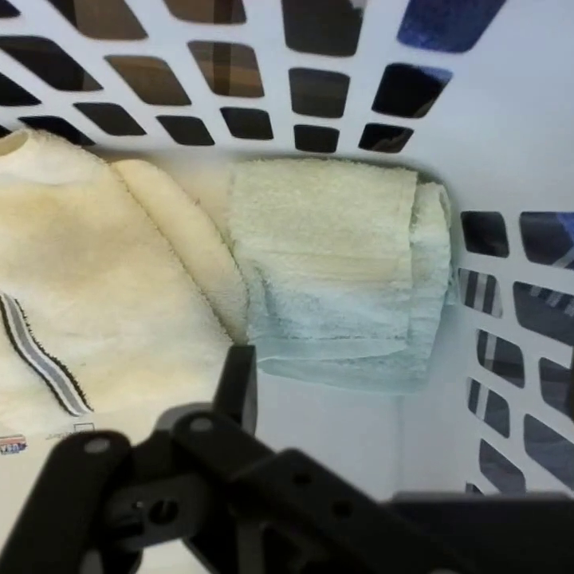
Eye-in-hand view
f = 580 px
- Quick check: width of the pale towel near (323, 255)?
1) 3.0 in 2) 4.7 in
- 2
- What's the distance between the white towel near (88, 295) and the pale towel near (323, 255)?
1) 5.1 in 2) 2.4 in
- 1
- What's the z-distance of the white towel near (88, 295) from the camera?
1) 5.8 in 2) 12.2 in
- 2
